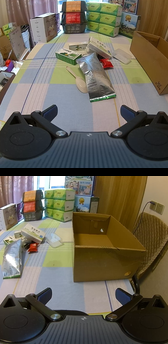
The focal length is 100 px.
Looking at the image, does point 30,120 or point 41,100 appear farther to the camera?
point 41,100

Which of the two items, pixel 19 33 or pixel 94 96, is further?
pixel 19 33

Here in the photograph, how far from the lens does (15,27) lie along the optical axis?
930 mm

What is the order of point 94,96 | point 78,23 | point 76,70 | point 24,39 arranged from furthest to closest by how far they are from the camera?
point 24,39
point 78,23
point 76,70
point 94,96

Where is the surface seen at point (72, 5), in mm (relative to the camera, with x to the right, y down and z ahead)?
(-88, -537, 496)

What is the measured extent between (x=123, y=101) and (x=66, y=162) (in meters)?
0.28

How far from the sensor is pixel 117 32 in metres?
0.63

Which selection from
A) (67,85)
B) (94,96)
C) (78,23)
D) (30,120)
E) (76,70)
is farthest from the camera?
(78,23)

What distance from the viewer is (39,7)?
42.18 inches

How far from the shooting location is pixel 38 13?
1.14 meters

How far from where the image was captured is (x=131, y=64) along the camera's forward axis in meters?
0.41

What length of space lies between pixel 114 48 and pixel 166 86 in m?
0.36

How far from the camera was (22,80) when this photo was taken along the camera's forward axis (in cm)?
34.9

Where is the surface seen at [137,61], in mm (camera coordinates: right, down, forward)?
(279, -119, 439)

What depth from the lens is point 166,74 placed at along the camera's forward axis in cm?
24.1

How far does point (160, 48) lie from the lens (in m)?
0.44

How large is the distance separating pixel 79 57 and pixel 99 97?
0.22 metres

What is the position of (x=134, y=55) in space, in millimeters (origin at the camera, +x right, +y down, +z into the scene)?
(275, -158, 465)

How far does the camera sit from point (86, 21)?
2.008 ft

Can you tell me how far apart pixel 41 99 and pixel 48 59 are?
0.748ft

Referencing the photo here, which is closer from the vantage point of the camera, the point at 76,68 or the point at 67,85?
the point at 67,85

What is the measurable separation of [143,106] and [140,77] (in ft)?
0.48
